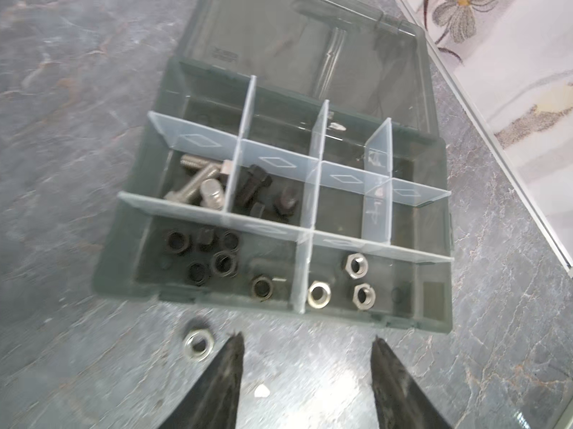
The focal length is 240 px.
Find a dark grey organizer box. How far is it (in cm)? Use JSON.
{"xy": [123, 267], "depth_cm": 19.3}
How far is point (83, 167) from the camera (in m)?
0.220
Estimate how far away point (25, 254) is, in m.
0.196
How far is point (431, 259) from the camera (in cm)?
23.7
